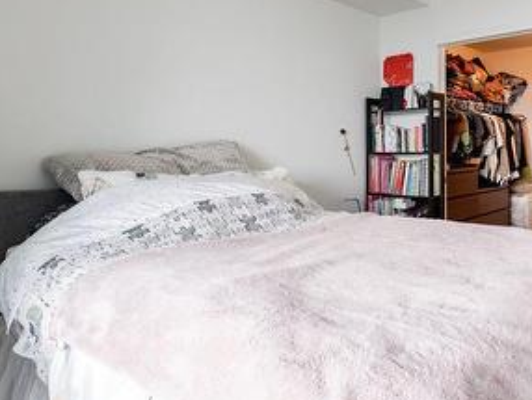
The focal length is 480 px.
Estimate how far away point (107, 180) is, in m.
1.979
